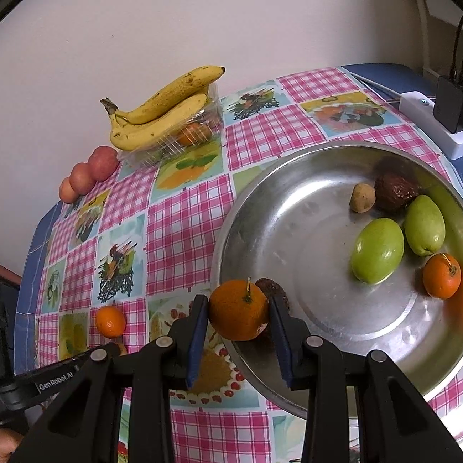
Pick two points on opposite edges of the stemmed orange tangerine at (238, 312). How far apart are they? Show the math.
Real size ≈ 3.4 cm
Edges: (238, 279), (238, 341)
Apparent size = 341 - 279 = 62 px
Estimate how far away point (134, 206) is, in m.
0.304
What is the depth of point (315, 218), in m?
0.193
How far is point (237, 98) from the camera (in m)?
0.350
